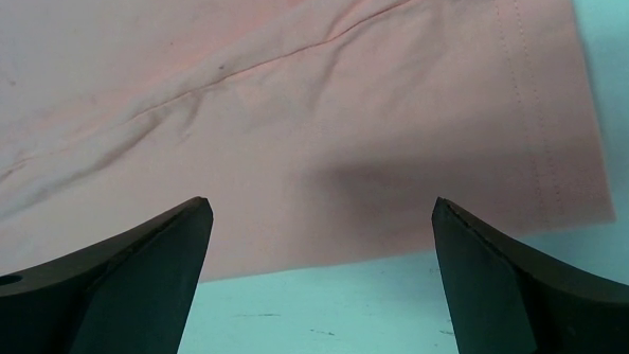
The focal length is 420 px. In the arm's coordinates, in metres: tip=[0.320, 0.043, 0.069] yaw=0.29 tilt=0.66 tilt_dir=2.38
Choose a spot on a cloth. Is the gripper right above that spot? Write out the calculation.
Cloth: at (319, 68)
Spot straight below the gripper: (369, 161)
Error right in the image ≈ -0.026 m
Error up in the image ≈ 0.043 m
Image right, in the arm's axes = (cos(yaw), sin(yaw)) = (cos(0.29), sin(0.29)) = (0.958, 0.286)
Image up, in the arm's axes = (-sin(yaw), cos(yaw)) = (-0.286, 0.958)
Move = error right × image right + error up × image up = -0.026 × (0.958, 0.286) + 0.043 × (-0.286, 0.958) = (-0.037, 0.034) m
New position = tip + move = (0.320, 0.043) + (-0.037, 0.034) = (0.283, 0.077) m
Length of the move = √((-0.037)² + 0.034²) = 0.050 m
Lined up (within 0.02 m)? 0.050 ≥ 0.02, so no
